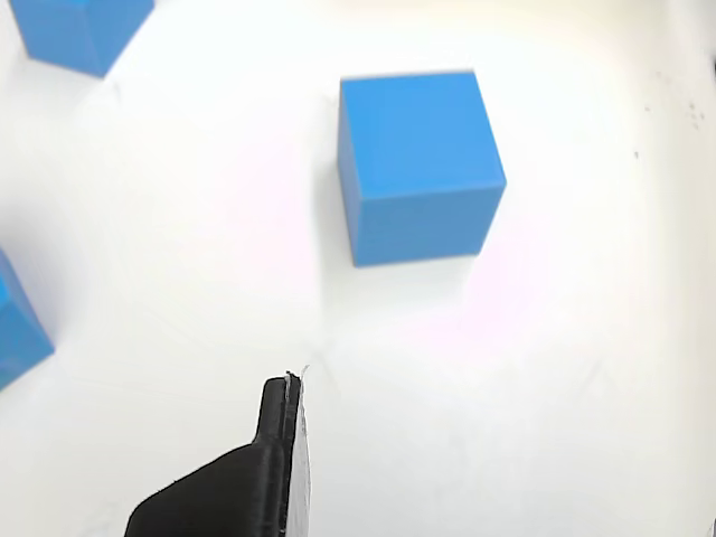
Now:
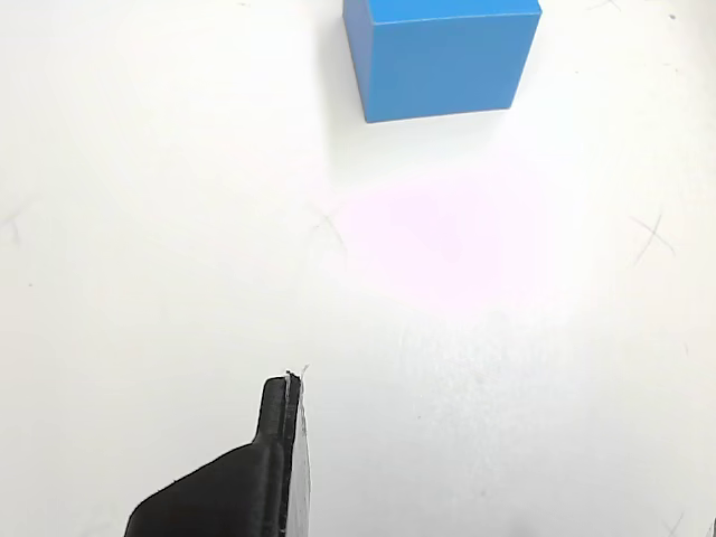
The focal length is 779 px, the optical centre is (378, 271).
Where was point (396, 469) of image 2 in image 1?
out of view
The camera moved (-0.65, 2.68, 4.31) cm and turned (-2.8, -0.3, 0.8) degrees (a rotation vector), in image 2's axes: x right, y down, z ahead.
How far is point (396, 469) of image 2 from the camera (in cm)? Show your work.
Same point in image 1: out of view, so can't triangulate
Estimated depth: about 22.1 cm
